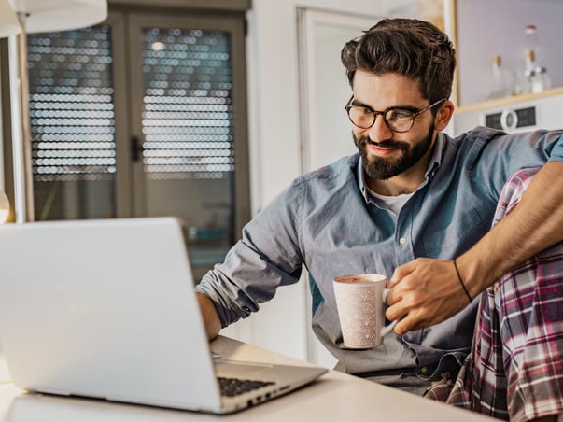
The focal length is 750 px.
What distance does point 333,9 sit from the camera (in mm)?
3736

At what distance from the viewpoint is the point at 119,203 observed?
12.0ft

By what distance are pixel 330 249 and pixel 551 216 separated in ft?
1.56

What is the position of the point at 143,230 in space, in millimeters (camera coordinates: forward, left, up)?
(779, 144, -20)

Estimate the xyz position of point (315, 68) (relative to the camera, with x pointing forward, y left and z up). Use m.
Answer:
(3.72, -0.17, 0.71)

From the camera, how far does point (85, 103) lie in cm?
363

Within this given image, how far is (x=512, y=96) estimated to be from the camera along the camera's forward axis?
8.00ft

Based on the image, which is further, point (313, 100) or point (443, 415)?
point (313, 100)

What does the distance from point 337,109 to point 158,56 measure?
3.11 feet

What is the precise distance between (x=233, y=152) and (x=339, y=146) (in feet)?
1.79

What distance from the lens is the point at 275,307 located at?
12.0 feet

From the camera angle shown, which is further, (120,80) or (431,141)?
(120,80)

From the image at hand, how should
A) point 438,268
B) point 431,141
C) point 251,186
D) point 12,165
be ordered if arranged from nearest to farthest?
point 438,268
point 431,141
point 12,165
point 251,186

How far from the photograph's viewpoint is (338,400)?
872 millimetres

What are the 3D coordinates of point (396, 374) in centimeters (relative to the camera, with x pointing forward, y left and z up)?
(141, -22, -31)

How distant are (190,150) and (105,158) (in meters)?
0.45

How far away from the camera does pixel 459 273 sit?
1168 millimetres

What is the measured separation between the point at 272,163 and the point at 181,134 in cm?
53

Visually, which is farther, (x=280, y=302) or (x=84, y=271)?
(x=280, y=302)

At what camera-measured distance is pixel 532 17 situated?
8.22 feet

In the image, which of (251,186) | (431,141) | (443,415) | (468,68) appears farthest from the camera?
(251,186)

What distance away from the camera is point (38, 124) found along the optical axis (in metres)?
3.59

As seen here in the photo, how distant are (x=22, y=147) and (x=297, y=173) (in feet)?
5.23
